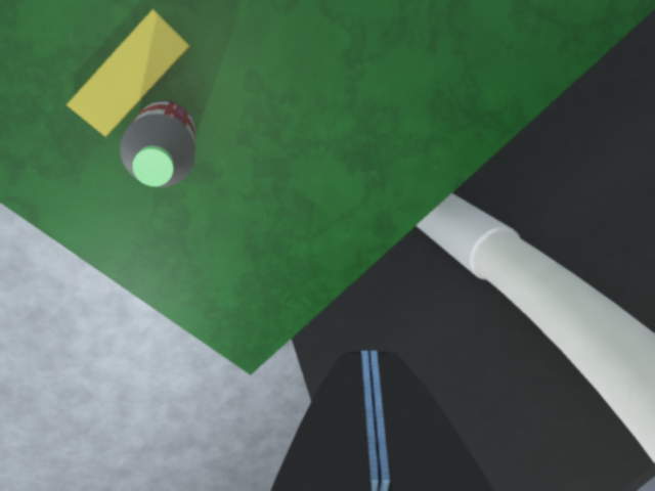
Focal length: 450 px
> Check whether the distance from the camera to the point at (627, 247) is below 800 millimeters.
yes
> Range to the block at (128, 74), in millimeters? Digits only.
469
> distance camera the bottle at (160, 142)
Answer in millimeters. Digits only.
380
> Measure how far the bottle at (160, 142) and the point at (265, 104) are from each other. Answer in millimeters. Digits only.
195
> the depth at the point at (538, 225), in millimeters? Digits only.
756
